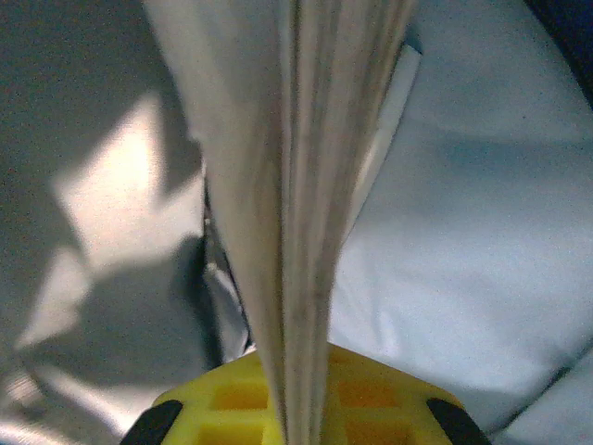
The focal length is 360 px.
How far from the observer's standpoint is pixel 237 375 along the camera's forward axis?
7.2cm

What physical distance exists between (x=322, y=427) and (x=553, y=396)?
7.12 inches

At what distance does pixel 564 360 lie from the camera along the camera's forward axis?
6.75 inches

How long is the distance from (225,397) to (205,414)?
0.035 feet

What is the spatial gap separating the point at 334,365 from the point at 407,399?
0.017 meters

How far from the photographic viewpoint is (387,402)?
0.222 ft

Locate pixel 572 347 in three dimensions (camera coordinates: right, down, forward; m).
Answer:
(0.129, 0.057, 0.168)

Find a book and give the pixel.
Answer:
(306, 185)

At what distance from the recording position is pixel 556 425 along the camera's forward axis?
0.581 feet

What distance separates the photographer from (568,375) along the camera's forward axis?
17.2 centimetres

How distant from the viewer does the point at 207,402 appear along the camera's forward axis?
6.3 centimetres

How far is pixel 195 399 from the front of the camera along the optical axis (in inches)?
2.51

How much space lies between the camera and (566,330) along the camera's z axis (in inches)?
6.66

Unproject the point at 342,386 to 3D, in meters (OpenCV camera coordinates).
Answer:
(0.009, 0.031, 0.070)

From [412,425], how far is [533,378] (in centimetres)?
16.9
